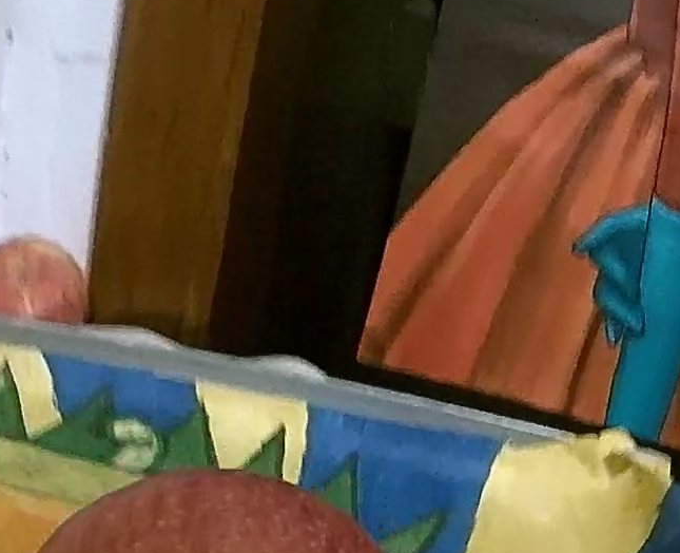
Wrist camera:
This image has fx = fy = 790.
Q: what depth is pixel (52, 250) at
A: 0.395 m
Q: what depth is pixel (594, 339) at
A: 0.686 m
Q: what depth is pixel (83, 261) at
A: 0.456 m
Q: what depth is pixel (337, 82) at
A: 0.631 m
